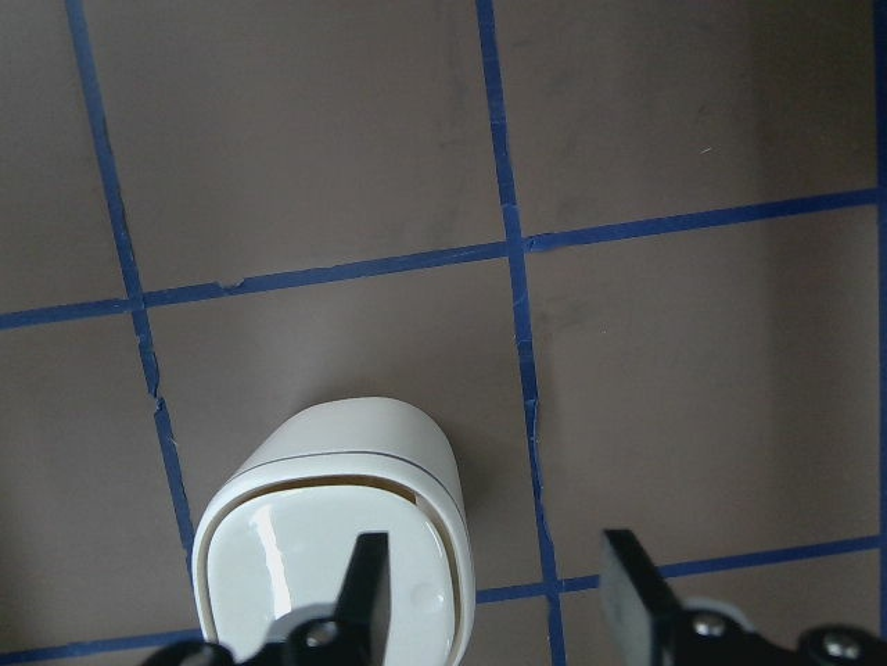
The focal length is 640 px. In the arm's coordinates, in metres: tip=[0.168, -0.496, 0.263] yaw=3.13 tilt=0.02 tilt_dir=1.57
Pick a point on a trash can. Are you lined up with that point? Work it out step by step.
Trash can: pixel (327, 486)
Spot straight below the gripper: (466, 375)
Gap right in the image ≈ -0.066 m
Gap up in the image ≈ -0.021 m
Image right, in the arm's axes = (cos(yaw), sin(yaw)) = (cos(3.13), sin(3.13)) = (-1.000, 0.012)
Image up, in the arm's axes = (-sin(yaw), cos(yaw)) = (-0.012, -1.000)
Move = gap right × image right + gap up × image up = -0.066 × (-1.000, 0.012) + (-0.021) × (-0.012, -1.000) = (0.066, 0.020) m
New position = tip + move = (0.168, -0.496) + (0.066, 0.020) = (0.234, -0.476) m
Distance to move = √(0.066² + 0.020²) = 0.069 m
Lined up (within 0.02 m)? 0.069 ≥ 0.02, so no
